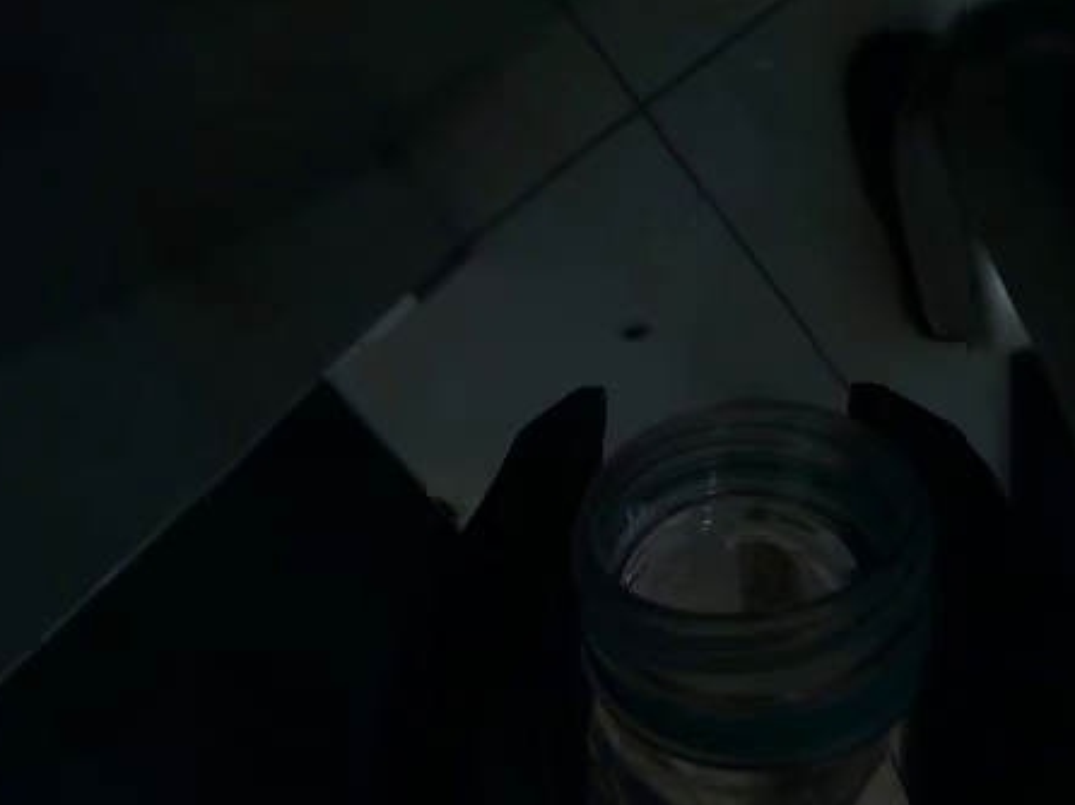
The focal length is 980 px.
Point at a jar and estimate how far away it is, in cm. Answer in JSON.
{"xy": [750, 543], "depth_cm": 8.9}
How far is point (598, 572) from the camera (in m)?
0.08
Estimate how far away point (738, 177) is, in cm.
62.6
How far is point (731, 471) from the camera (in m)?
0.09
